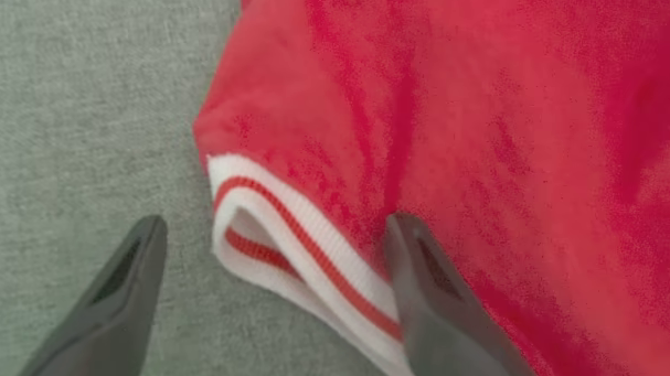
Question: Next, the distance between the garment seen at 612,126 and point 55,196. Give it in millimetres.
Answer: 129 mm.

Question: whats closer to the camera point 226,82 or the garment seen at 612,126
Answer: Point 226,82.

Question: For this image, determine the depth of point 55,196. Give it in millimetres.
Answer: 114 mm.

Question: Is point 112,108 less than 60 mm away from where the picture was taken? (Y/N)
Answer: N.

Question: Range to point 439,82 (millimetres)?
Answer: 121 mm.

